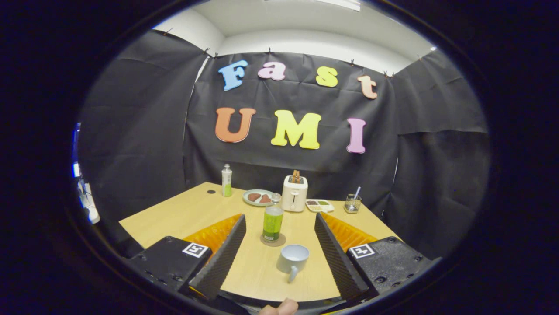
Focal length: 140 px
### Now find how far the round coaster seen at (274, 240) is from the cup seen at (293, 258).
18.7 cm

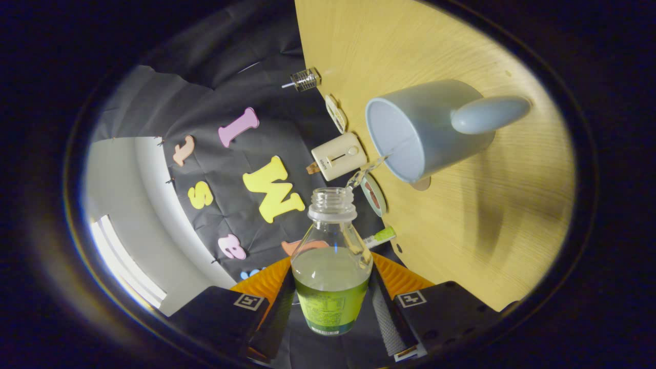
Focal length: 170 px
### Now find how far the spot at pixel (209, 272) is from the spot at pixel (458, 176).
187.2 cm

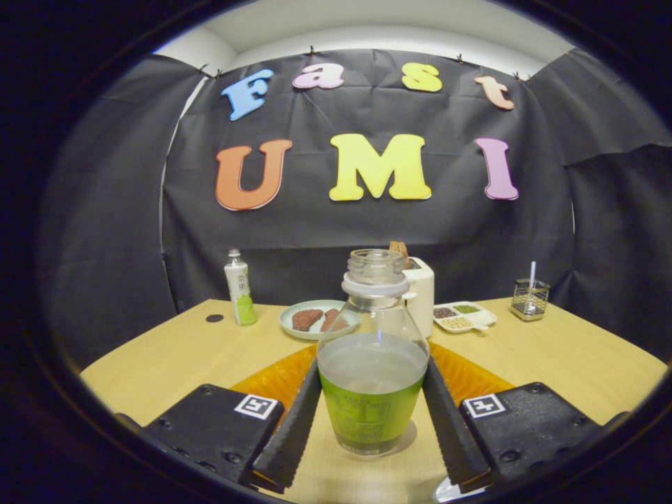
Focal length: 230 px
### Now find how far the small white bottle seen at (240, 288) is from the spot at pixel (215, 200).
46.5 cm

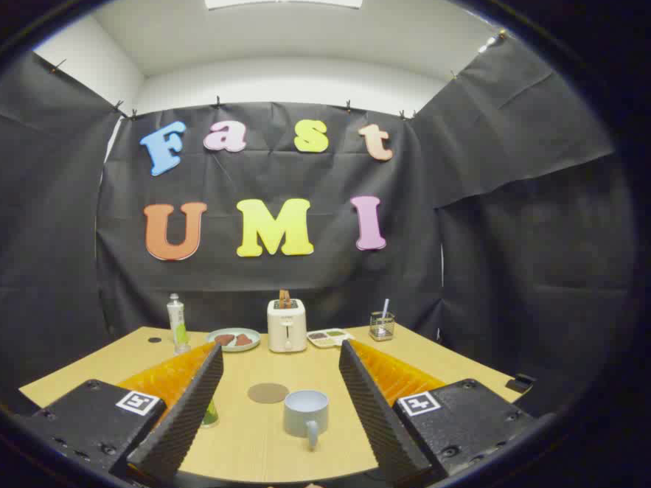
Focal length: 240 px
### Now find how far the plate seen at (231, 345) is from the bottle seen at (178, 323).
20.6 cm

